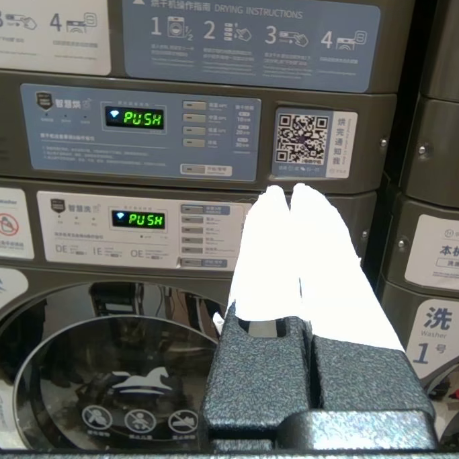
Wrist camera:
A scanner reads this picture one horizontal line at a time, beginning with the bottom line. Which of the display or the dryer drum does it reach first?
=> the dryer drum
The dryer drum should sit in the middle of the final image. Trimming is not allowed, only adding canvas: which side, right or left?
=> left
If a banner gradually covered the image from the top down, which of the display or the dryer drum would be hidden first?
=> the display
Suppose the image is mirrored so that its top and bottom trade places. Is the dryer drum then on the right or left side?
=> left
